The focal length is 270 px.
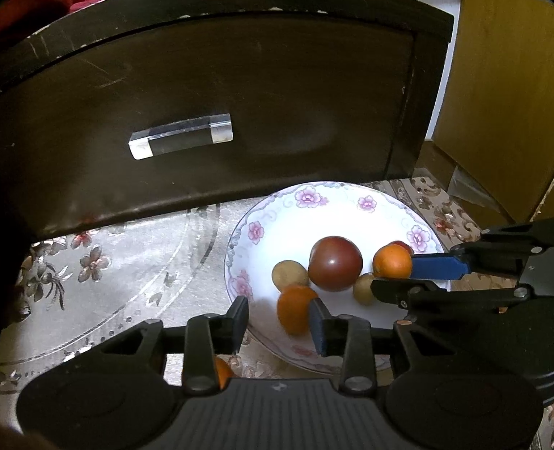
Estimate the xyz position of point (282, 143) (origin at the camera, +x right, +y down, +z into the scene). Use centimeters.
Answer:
(0.6, -8.0, 25.6)

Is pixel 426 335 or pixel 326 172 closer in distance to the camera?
pixel 426 335

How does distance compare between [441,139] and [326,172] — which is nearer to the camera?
[326,172]

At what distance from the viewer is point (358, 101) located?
0.24 metres

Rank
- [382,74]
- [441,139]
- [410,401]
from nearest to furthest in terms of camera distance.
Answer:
[410,401] < [382,74] < [441,139]

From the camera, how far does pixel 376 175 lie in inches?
12.32

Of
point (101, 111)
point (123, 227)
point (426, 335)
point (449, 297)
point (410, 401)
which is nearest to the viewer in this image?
point (410, 401)

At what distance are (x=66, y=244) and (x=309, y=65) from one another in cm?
31.6

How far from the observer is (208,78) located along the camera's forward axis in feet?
0.63

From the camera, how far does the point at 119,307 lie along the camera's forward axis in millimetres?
202

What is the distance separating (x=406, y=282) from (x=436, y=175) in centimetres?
83.1

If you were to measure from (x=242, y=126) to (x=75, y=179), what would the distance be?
0.18 m

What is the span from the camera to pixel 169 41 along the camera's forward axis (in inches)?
6.32

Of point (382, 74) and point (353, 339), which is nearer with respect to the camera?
point (353, 339)

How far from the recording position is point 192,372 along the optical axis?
0.06 m

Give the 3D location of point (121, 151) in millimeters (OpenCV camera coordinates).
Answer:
(-145, -71, 214)

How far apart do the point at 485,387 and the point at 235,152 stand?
253mm

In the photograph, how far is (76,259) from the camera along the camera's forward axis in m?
0.23

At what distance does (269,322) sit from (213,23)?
0.750 feet

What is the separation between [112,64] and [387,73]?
0.25m

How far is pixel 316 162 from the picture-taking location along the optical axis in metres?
0.28

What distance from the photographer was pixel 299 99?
0.23 metres

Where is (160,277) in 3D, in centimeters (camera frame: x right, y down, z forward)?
(-10.5, 4.7, 22.5)
